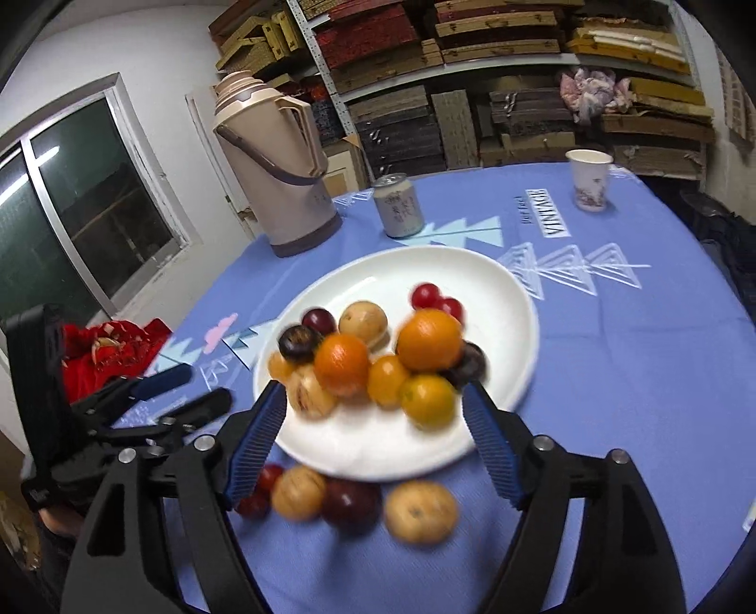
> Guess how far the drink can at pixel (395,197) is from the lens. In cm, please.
40 centimetres.
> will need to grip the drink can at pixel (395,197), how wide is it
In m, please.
0.06 metres.
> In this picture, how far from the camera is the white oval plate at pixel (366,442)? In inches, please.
8 inches.
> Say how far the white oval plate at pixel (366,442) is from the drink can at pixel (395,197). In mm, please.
329 millimetres.
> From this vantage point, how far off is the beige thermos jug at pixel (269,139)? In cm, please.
41 centimetres.
